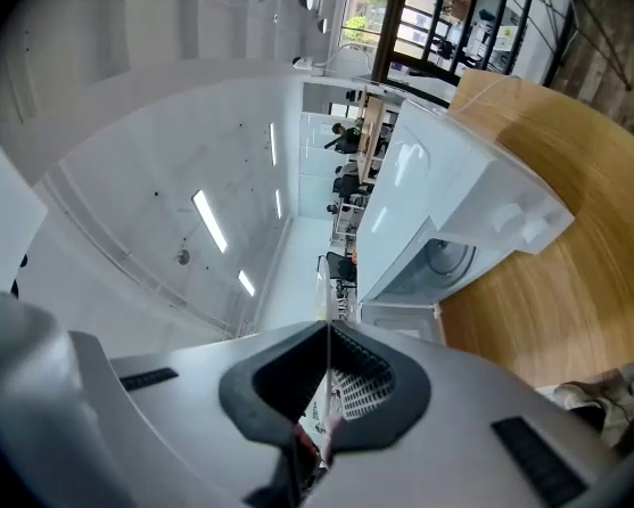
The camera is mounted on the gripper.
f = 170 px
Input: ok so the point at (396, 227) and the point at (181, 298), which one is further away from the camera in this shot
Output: point at (181, 298)
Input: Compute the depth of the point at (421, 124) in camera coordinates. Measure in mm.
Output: 187
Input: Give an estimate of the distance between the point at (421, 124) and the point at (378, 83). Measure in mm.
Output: 755
